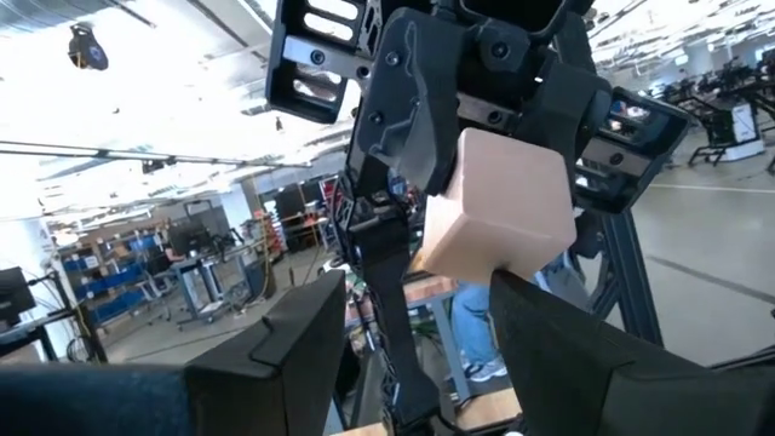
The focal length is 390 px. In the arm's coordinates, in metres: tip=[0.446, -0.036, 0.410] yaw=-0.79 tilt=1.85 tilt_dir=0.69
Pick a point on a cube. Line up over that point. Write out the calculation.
Cube: pixel (499, 207)
Spot straight below the gripper: (425, 289)
Offset right in the image ≈ 0.023 m
Offset up in the image ≈ -0.012 m, after correcting for the viewing angle (in raw pixels, the point is above the landing spot)
Image right, in the arm's axes = (cos(yaw), sin(yaw)) = (cos(-0.79), sin(-0.79)) = (0.704, -0.710)
Image up, in the arm's axes = (-sin(yaw), cos(yaw)) = (0.710, 0.704)
Move = offset right × image right + offset up × image up = 0.023 × (0.704, -0.710) + (-0.012) × (0.710, 0.704) = (0.008, -0.025) m
New position = tip + move = (0.446, -0.036) + (0.008, -0.025) = (0.454, -0.061) m
Distance to move = √(0.008² + (-0.025)²) = 0.026 m
Lined up before moving (within 0.02 m)? 0.026 ≥ 0.02, so no
